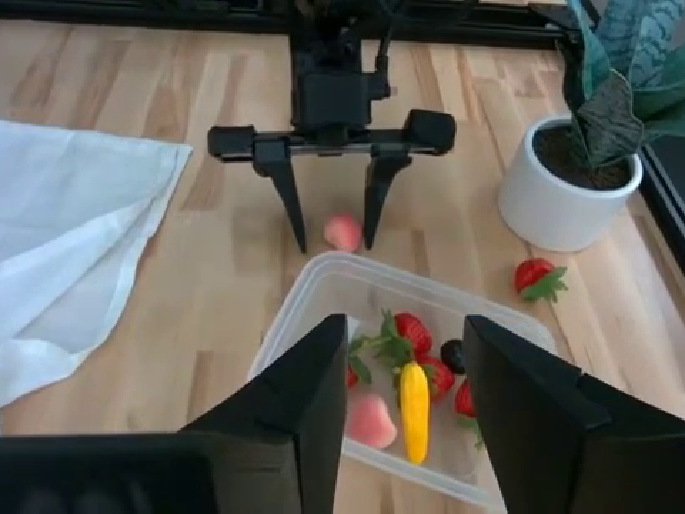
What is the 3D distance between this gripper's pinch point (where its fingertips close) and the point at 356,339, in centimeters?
23.5

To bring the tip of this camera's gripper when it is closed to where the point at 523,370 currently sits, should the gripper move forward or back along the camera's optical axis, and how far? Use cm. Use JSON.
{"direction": "back", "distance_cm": 3.2}

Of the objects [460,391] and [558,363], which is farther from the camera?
[460,391]

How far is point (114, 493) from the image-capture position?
3.7 centimetres

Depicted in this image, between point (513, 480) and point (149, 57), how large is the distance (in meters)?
0.57

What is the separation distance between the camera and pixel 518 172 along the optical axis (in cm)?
38.4

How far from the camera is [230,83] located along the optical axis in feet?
1.68

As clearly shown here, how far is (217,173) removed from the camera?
1.427 ft

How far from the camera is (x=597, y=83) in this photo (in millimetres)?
314

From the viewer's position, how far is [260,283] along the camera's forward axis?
0.37 meters

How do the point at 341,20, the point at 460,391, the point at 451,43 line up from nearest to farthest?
1. the point at 341,20
2. the point at 460,391
3. the point at 451,43

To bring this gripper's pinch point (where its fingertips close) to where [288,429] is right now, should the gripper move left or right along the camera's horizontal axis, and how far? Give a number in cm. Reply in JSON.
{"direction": "left", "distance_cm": 2.4}

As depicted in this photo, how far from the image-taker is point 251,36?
0.56 meters

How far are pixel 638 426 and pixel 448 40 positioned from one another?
614mm

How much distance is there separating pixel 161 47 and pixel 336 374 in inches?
22.31

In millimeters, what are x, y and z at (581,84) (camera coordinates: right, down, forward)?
(168, -121, 313)

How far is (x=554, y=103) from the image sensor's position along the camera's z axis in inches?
20.73

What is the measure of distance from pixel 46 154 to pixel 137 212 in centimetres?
11.8

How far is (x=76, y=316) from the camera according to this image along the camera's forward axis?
0.34 meters

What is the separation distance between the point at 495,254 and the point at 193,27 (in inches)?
17.54

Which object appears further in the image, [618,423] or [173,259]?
[173,259]

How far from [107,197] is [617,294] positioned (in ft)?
1.44

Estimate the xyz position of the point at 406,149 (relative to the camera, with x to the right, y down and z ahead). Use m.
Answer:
(0.046, -0.077, 0.330)

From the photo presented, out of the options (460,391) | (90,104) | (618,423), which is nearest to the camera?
(618,423)

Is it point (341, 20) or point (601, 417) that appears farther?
point (341, 20)

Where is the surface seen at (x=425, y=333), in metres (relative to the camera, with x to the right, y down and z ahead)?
(0.059, 0.053, 0.322)

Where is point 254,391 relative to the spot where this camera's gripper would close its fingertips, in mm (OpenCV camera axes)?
(-30, 1, -40)
